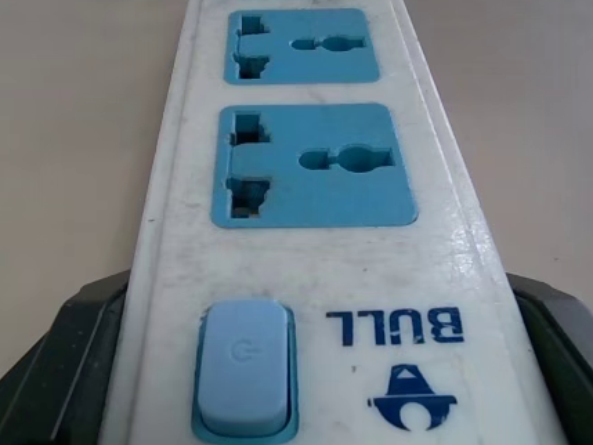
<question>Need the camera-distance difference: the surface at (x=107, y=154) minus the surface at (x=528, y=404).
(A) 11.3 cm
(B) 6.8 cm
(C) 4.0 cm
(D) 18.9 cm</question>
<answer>B</answer>
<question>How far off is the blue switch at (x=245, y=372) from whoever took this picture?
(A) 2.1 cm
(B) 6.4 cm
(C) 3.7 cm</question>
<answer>B</answer>
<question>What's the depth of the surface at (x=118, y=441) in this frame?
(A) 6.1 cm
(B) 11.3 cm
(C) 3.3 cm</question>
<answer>A</answer>
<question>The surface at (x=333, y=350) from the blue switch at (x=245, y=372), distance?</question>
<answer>1.2 cm</answer>
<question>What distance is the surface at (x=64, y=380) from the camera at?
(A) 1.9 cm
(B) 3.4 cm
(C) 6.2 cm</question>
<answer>C</answer>
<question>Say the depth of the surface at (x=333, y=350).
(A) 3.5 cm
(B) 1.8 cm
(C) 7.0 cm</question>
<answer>C</answer>
